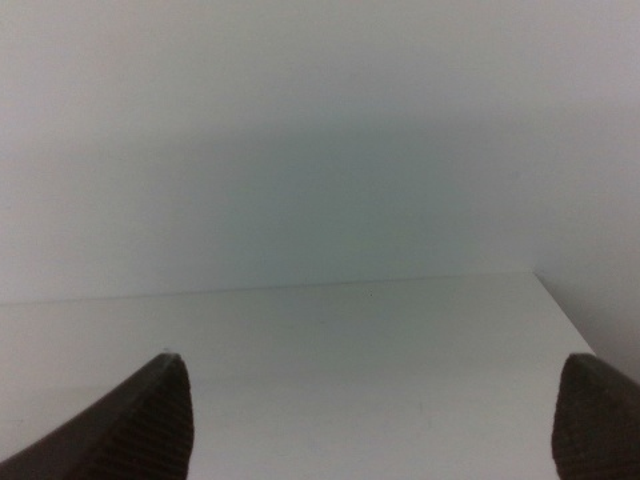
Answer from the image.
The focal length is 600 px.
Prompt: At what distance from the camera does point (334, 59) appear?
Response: Looks like 22.7 inches.

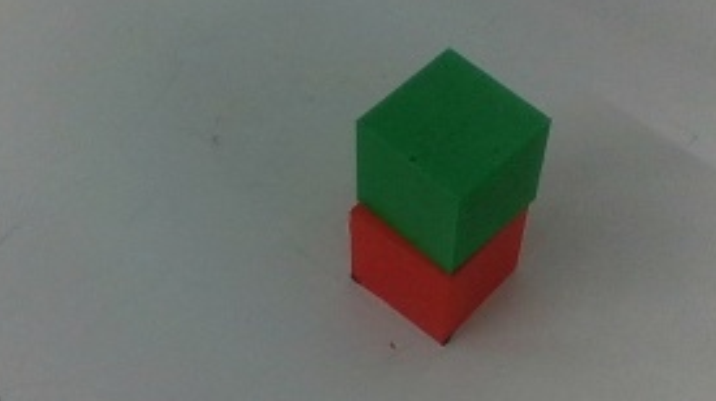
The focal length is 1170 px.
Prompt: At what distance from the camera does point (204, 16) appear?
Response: Looks like 22.9 inches.

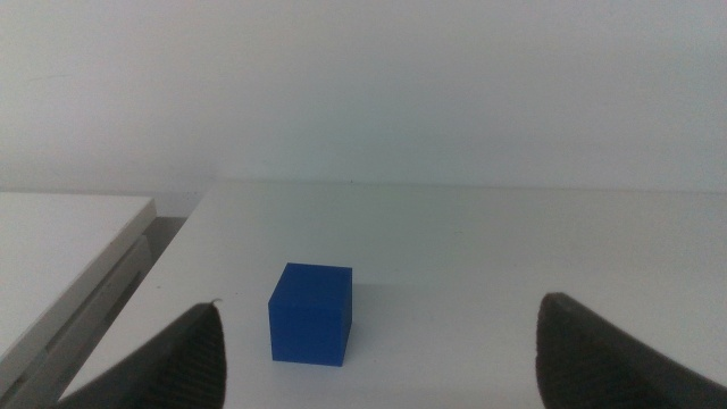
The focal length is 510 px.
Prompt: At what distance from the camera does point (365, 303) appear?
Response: Looks like 16.9 inches.

